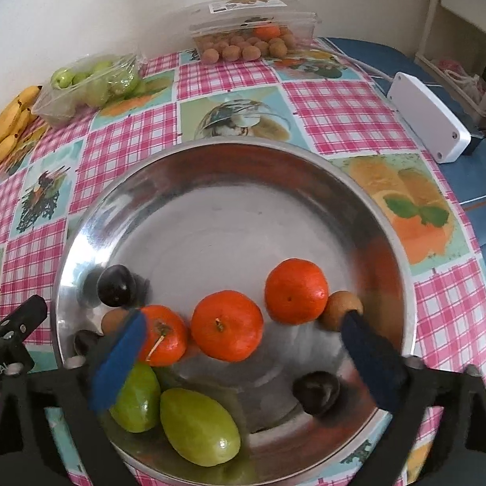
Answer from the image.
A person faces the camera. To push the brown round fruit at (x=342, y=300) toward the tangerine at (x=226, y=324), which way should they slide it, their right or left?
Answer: right
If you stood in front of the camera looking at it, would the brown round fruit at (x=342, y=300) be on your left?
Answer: yes
